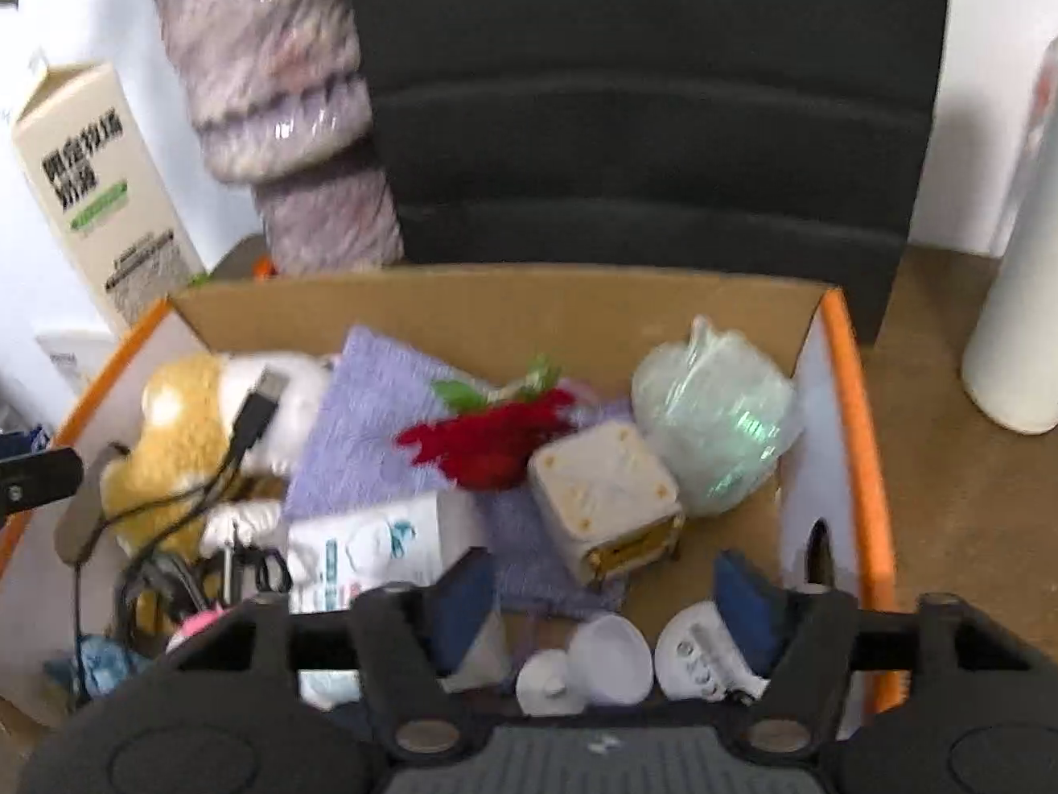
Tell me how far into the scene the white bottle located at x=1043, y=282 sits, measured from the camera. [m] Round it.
0.19 m
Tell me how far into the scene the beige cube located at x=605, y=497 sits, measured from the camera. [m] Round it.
0.19 m
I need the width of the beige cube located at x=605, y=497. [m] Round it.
0.04 m
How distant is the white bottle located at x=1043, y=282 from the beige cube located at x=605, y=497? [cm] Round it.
20 cm
